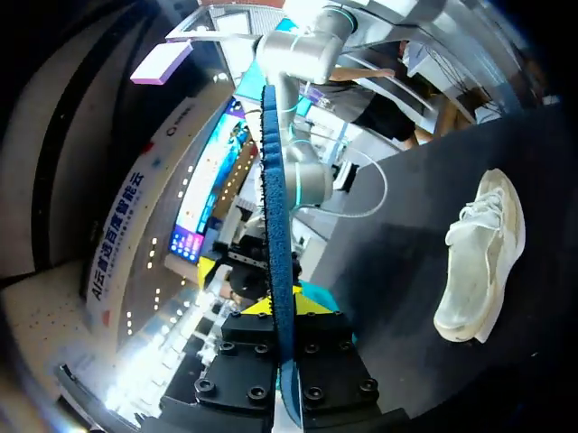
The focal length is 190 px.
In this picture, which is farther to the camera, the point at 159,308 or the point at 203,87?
the point at 159,308

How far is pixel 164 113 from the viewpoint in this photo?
4305mm

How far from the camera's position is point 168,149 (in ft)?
15.616

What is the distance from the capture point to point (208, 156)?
6.019 metres

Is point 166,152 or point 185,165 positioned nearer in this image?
point 166,152

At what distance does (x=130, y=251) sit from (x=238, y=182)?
15.070 feet

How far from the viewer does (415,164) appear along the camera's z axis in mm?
505

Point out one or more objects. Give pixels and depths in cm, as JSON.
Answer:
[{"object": "insole", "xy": [276, 216], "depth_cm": 6.7}]

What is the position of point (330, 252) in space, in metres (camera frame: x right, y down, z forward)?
(0.227, 0.161, 0.965)

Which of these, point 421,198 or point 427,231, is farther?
point 421,198

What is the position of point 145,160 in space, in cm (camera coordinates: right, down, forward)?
(-456.1, -197.1, 471.0)

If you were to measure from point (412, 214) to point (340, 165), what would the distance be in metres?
3.140

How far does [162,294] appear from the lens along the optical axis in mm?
6084

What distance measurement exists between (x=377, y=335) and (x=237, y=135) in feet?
22.079

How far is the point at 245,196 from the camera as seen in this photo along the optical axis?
21.159 ft

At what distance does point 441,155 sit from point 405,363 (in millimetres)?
528

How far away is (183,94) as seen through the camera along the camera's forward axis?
4.373 m

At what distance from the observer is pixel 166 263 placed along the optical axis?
21.156 ft
